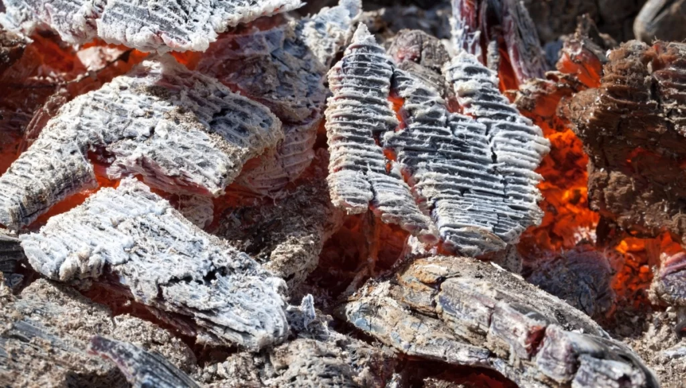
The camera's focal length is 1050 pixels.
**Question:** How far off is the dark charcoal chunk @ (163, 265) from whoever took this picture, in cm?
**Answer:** 34.5 centimetres

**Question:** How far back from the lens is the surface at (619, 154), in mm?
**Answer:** 399 millimetres

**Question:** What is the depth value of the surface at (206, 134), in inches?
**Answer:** 15.0 inches

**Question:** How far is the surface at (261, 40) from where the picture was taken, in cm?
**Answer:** 42.7 centimetres

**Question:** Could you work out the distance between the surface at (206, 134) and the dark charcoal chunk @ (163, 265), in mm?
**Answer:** 58 millimetres

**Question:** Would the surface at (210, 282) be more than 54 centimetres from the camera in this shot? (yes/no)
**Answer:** No

